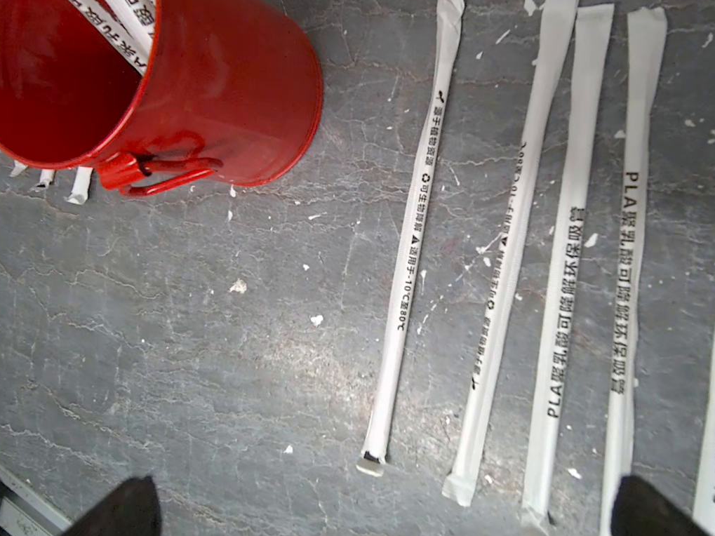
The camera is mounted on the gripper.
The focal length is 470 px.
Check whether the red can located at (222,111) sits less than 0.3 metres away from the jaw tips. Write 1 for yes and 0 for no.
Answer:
1
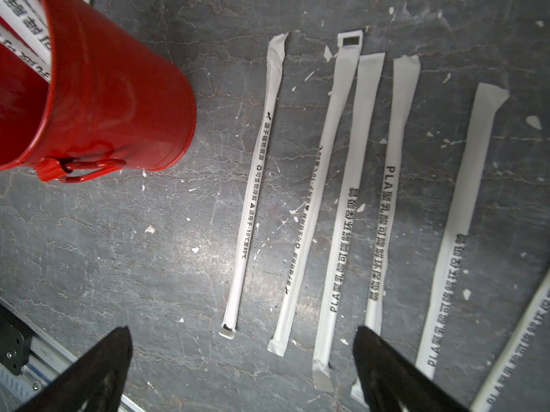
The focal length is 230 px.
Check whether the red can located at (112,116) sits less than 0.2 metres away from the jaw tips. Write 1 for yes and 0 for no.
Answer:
1
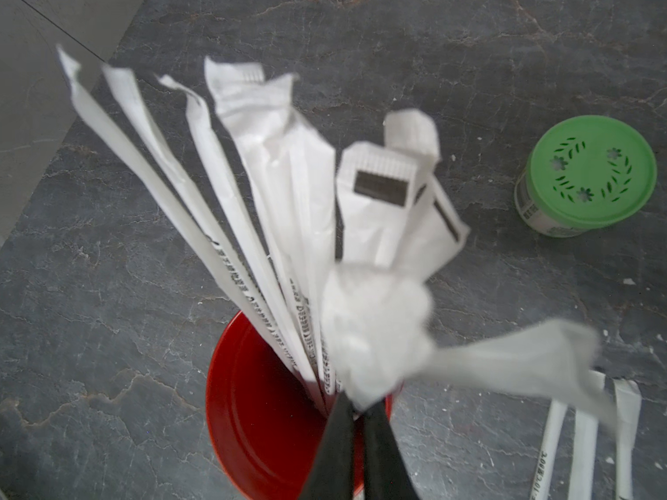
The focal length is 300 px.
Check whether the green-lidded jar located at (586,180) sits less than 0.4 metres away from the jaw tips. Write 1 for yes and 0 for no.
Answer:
1
